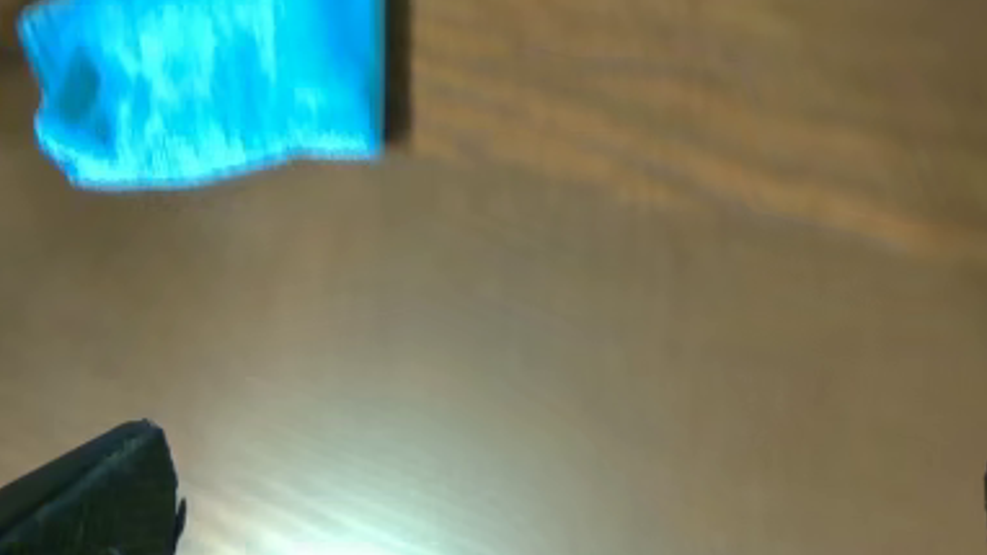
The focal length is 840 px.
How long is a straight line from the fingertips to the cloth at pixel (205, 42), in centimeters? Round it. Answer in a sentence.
From the end effector fingertips to the cloth at pixel (205, 42) it is 31 cm.
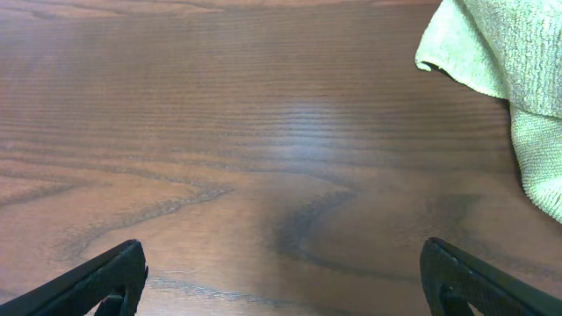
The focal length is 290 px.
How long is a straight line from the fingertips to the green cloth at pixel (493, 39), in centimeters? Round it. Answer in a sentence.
From the end effector fingertips to the green cloth it is 20 cm.
